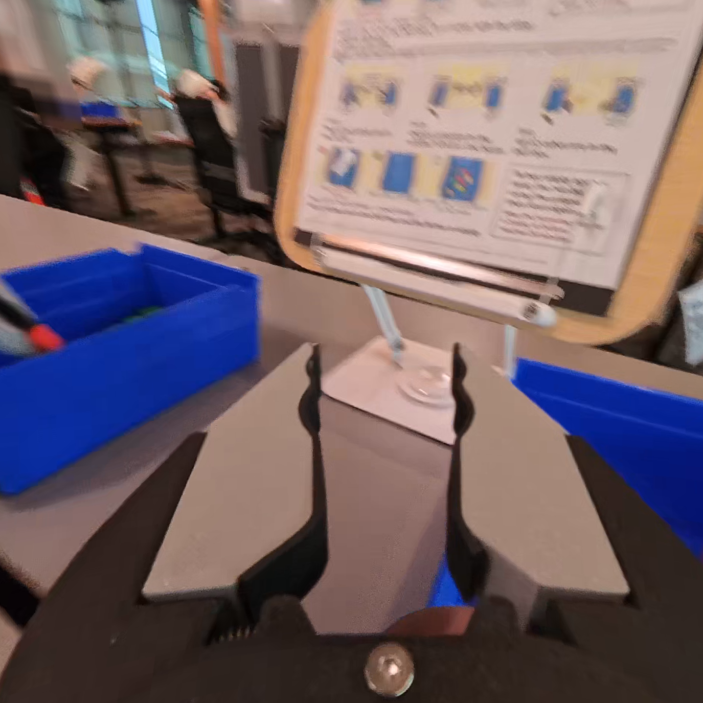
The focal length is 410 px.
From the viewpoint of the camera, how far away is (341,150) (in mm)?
388

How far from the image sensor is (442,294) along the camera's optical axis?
318 millimetres

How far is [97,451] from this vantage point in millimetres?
378

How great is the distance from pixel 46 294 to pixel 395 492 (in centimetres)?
44.0

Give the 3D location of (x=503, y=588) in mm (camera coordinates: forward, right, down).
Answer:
(62, 25, 39)

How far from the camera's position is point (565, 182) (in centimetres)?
29.0

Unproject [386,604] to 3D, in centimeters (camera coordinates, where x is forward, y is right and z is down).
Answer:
(24.9, 2.5, 16.5)

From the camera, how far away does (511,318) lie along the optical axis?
29.9 centimetres

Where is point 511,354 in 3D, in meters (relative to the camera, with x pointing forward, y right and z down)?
(0.382, 0.157, 0.006)

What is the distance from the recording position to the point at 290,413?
0.100 meters

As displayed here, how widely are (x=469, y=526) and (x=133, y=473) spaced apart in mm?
358

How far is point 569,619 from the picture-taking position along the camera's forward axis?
0.053 metres

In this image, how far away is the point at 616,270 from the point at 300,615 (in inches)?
11.94

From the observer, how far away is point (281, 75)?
32.79 inches

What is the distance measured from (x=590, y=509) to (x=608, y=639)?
2.3 centimetres

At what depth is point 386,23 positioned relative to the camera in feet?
1.186
